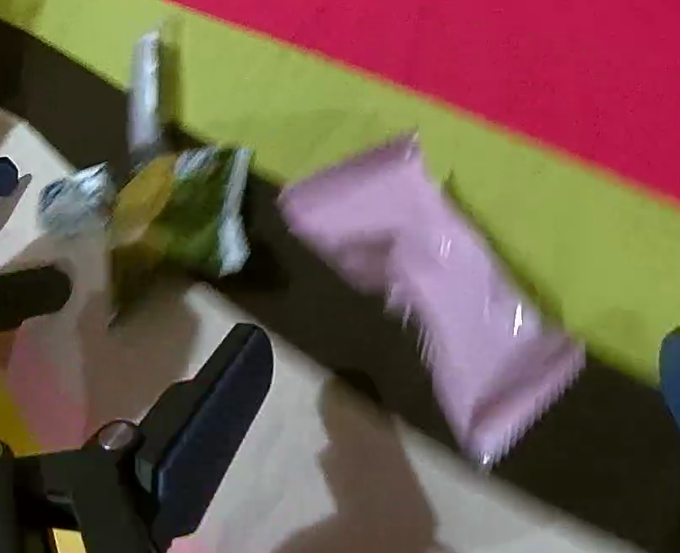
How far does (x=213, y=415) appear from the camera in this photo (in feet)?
0.302

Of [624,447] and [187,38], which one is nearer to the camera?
[624,447]

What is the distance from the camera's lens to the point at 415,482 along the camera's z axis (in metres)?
0.125

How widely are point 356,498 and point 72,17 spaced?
0.262 m

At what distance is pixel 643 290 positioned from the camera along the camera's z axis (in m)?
0.105

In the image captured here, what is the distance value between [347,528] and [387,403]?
0.118 feet

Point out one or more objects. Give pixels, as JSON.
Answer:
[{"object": "pink packet", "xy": [437, 285]}]

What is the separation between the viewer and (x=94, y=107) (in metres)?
0.210

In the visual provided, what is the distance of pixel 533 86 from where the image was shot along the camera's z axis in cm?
11.2

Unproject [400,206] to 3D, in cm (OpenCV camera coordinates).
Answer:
(1.5, -1.7, 12.6)

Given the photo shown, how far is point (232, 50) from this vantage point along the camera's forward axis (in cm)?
16.8

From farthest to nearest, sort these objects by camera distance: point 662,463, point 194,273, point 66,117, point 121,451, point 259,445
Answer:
point 66,117, point 194,273, point 259,445, point 662,463, point 121,451

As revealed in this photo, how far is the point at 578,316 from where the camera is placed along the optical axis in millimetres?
114

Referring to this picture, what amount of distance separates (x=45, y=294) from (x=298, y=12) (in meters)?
0.140

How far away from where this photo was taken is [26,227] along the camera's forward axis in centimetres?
19.2

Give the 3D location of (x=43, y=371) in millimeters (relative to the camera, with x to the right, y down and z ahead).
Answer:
(-113, 39, 169)

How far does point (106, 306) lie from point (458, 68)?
144 millimetres

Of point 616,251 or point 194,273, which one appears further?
point 194,273
